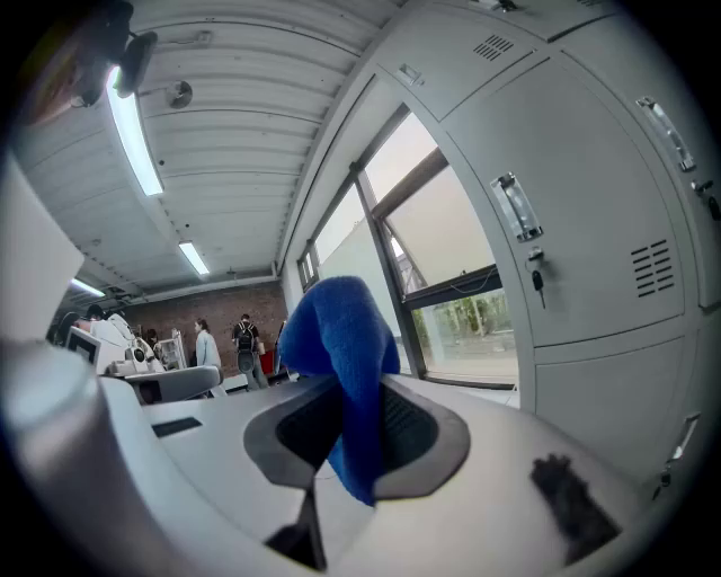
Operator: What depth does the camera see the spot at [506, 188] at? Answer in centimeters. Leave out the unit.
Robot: 19.1
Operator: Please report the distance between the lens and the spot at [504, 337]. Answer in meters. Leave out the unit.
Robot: 0.886
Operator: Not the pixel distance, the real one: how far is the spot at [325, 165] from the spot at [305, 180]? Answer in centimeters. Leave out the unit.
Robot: 34.0
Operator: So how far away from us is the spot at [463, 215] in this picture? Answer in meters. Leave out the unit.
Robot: 1.011
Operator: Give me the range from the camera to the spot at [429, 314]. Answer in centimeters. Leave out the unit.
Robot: 132.0
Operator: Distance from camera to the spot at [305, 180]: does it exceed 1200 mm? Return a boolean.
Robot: True
